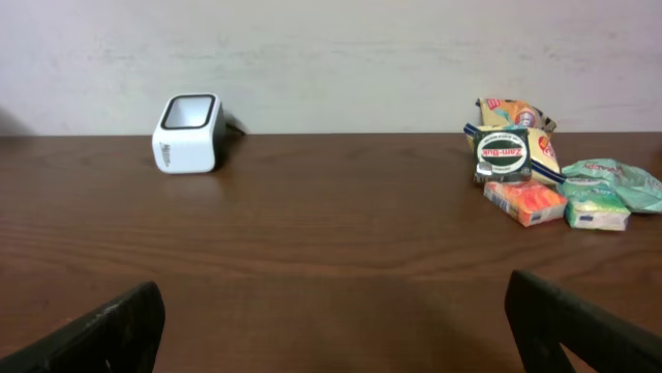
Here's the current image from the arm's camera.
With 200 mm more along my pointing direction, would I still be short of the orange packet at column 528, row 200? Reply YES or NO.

YES

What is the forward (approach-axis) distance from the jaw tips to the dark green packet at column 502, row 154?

322 mm

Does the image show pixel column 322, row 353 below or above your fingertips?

below

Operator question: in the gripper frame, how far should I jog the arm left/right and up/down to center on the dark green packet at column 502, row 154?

right 214 mm and down 67 mm

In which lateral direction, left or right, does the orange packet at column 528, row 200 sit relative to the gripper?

right

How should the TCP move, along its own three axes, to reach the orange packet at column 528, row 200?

right 225 mm, down 101 mm and forward 266 mm

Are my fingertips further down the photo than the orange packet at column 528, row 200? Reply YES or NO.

YES

